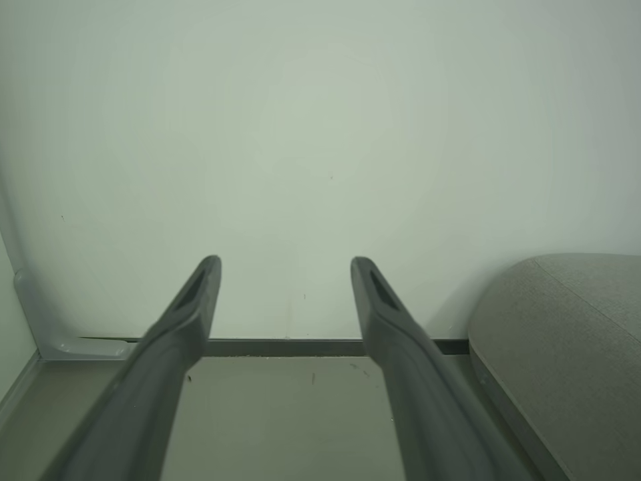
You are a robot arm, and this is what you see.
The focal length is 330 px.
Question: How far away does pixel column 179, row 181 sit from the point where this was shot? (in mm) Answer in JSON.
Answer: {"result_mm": 512}

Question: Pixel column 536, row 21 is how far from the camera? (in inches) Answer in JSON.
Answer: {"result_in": 20.1}

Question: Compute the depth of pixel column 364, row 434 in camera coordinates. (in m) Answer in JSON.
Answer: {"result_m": 0.601}

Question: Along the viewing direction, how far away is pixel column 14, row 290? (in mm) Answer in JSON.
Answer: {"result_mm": 469}

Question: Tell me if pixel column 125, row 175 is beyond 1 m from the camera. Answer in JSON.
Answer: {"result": false}

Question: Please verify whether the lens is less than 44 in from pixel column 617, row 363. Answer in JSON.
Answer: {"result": true}

